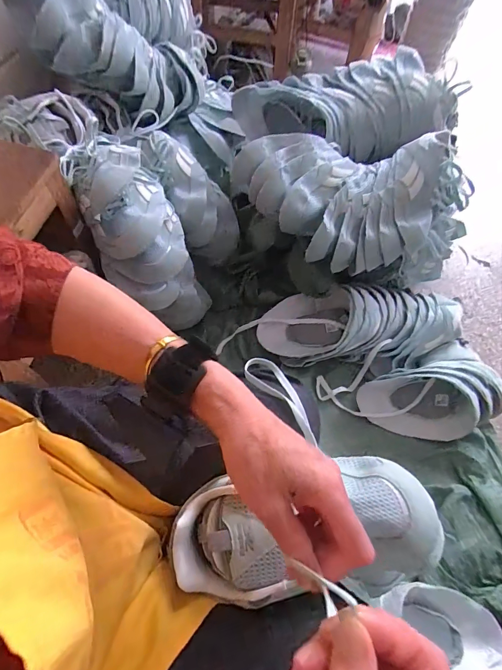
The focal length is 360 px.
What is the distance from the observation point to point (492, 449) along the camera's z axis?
0.801 metres

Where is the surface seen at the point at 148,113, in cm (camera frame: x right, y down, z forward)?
(-22.6, -48.6, 78.0)

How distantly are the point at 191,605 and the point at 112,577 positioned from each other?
82mm

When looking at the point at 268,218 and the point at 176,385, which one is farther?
the point at 268,218

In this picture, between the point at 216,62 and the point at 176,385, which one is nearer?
the point at 176,385

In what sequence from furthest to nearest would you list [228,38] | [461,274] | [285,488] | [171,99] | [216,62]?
[216,62], [228,38], [461,274], [171,99], [285,488]

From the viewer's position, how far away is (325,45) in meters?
1.901

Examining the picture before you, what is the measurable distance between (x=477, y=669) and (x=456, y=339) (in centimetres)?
59.1

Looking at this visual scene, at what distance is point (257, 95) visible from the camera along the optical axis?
740mm

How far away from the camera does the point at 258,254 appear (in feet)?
2.846

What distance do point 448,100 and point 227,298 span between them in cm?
61.8

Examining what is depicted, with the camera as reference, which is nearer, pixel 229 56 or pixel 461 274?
pixel 461 274

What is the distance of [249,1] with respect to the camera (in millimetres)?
1439

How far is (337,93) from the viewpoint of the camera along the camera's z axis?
75.2cm

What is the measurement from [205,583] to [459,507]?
1.990 feet

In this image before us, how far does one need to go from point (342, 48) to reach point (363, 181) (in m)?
1.780

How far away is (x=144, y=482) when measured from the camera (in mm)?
345

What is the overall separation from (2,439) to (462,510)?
2.626 ft

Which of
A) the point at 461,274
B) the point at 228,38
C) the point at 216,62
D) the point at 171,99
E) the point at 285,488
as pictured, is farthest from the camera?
the point at 216,62

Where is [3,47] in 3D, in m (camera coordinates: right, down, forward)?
(-0.548, -0.637, 0.789)

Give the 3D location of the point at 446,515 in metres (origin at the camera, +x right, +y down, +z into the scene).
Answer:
(0.385, 0.355, 0.700)

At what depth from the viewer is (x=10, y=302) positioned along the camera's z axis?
0.246 meters

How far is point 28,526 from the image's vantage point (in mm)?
223
